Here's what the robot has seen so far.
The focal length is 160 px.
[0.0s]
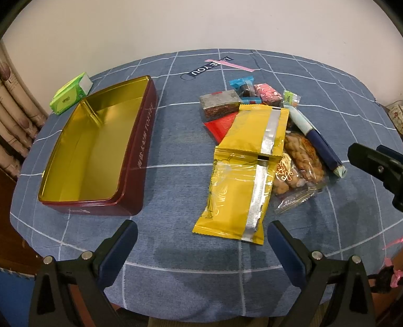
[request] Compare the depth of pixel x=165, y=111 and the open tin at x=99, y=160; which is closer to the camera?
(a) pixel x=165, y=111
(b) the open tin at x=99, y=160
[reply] (b) the open tin at x=99, y=160
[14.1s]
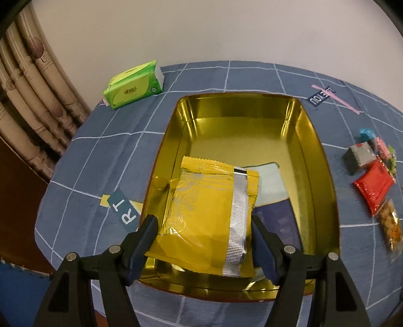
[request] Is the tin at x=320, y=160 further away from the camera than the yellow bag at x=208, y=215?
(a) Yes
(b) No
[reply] (a) Yes
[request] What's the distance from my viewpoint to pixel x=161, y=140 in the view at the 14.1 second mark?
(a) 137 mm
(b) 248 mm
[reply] (b) 248 mm
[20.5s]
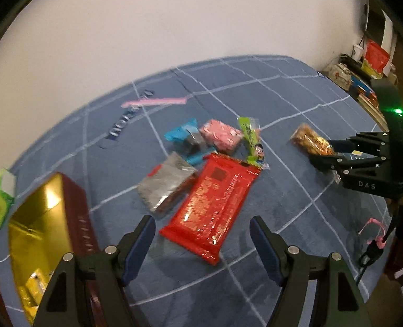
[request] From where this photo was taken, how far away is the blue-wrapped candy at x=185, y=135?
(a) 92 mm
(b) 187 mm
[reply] (b) 187 mm
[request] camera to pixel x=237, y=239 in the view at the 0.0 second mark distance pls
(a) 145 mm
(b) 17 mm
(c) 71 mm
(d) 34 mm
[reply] (a) 145 mm
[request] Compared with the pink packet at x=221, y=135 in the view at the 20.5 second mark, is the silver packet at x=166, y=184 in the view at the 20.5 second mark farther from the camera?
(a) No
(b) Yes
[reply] (a) No
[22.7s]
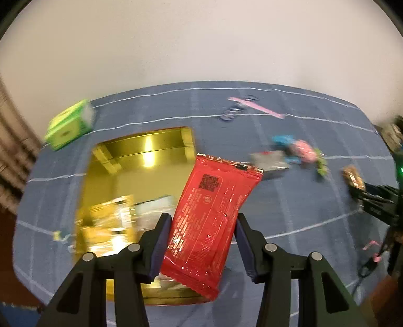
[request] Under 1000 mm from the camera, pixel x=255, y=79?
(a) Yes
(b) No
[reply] (a) Yes
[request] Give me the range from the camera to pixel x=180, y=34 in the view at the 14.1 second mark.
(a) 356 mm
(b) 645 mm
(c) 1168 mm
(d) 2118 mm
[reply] (a) 356 mm
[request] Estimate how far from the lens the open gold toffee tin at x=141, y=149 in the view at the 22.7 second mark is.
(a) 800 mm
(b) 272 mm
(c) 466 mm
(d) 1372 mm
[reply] (b) 272 mm
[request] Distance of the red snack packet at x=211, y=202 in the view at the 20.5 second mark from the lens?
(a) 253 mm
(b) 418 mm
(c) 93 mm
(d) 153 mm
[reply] (d) 153 mm
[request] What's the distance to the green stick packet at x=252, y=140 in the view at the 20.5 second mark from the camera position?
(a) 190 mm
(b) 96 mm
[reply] (a) 190 mm
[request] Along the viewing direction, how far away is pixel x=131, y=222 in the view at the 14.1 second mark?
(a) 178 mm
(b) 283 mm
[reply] (a) 178 mm
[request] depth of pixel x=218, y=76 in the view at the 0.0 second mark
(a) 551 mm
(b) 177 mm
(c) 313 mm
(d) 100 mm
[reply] (c) 313 mm
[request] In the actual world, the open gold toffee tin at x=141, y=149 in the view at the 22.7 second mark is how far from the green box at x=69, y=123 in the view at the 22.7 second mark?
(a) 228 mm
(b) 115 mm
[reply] (a) 228 mm
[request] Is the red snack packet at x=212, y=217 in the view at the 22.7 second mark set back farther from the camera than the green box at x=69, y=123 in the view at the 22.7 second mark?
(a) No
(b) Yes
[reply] (a) No
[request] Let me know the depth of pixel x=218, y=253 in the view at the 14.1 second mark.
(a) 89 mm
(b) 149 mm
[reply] (a) 89 mm
